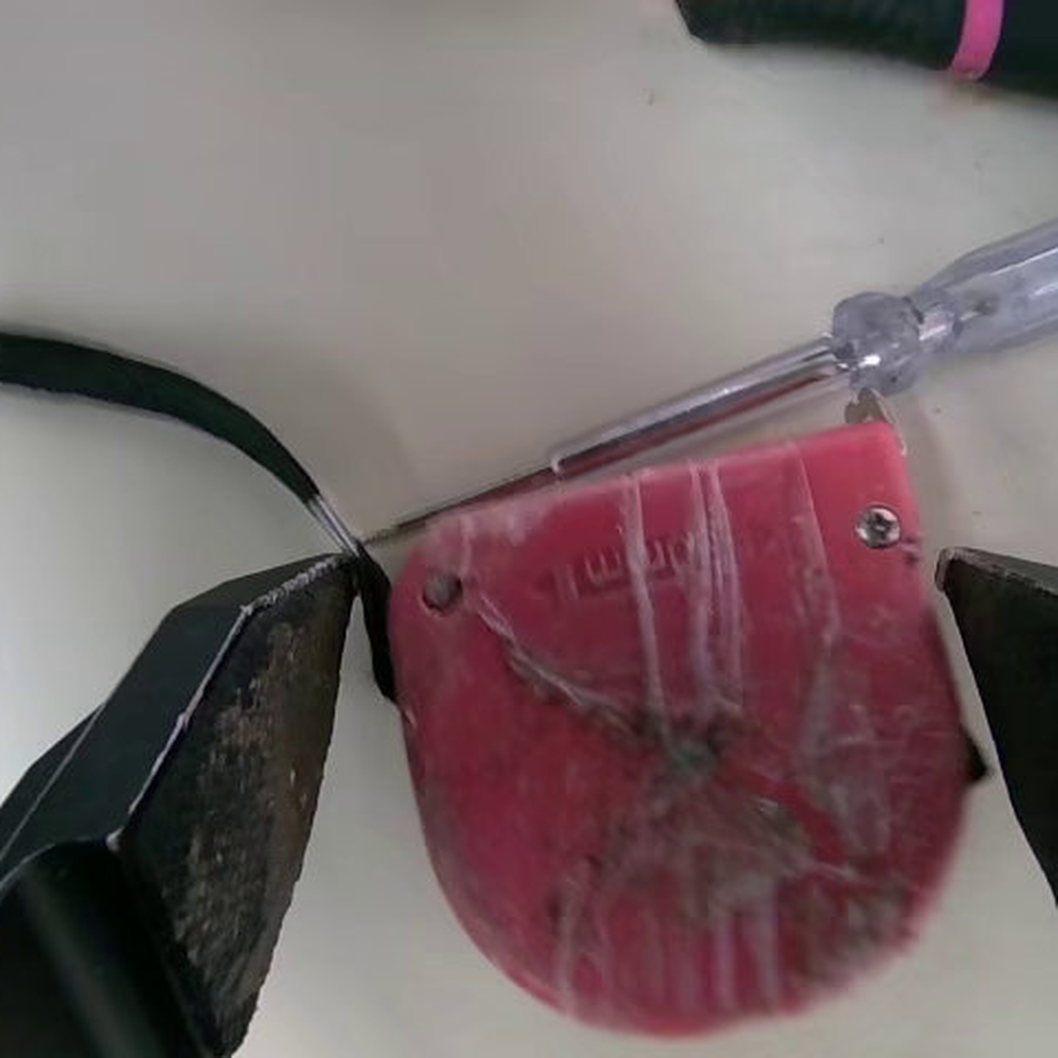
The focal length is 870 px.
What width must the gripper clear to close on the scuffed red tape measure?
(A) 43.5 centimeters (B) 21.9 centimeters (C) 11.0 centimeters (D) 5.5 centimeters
(D) 5.5 centimeters
